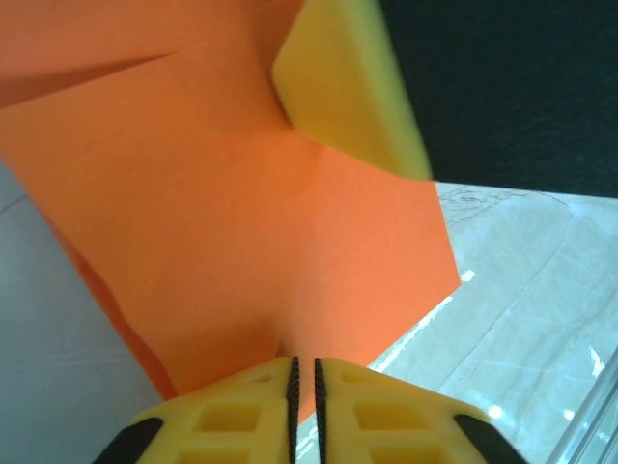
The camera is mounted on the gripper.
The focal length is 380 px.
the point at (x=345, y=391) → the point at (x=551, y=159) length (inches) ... 2.0
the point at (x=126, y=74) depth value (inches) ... 2.7
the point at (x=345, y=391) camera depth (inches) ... 2.8
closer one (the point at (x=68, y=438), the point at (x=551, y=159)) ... point at (x=551, y=159)
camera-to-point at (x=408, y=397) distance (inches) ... 2.7
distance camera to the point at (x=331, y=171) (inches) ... 3.8
